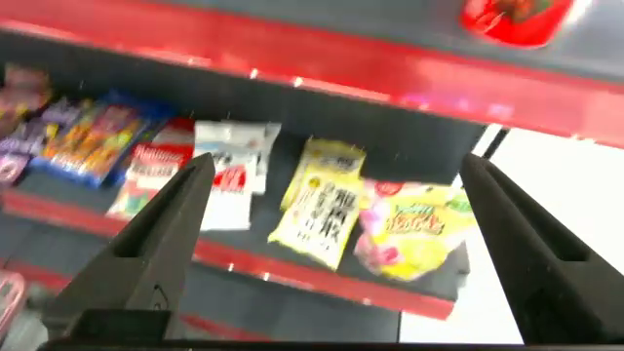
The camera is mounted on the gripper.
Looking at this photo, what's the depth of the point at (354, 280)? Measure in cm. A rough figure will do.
Around 55cm.
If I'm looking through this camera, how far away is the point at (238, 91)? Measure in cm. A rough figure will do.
Around 68cm.
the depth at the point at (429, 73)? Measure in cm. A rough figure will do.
Around 21cm.
